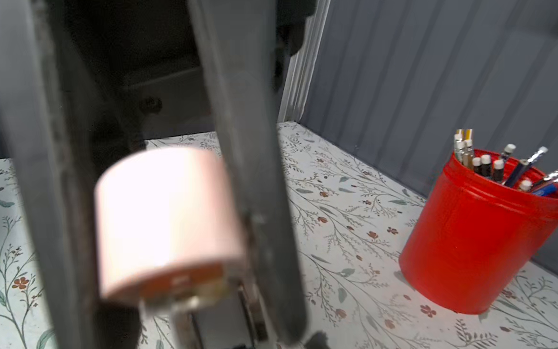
What's the depth of pixel (545, 187) in this frame?
[A] 63 centimeters
[B] 40 centimeters
[B]
how far apart pixel (429, 332) and pixel (526, 16)
[A] 100 centimeters
[B] 46 centimeters
[B]
Find out if pixel (388, 318) is farther than 80 centimeters from the camera
[A] No
[B] Yes
[A]
Pixel (429, 332) is less than 52 centimeters from camera, true?
[A] Yes
[B] No
[A]
depth from camera for pixel (475, 134)
[A] 63 centimeters
[B] 23 centimeters
[C] 14 centimeters
[D] 38 centimeters
[A]
Tell me how far into the scene pixel (302, 159) sits, measured from the camera.
[A] 69 centimeters
[B] 32 centimeters
[C] 15 centimeters
[D] 7 centimeters
[A]
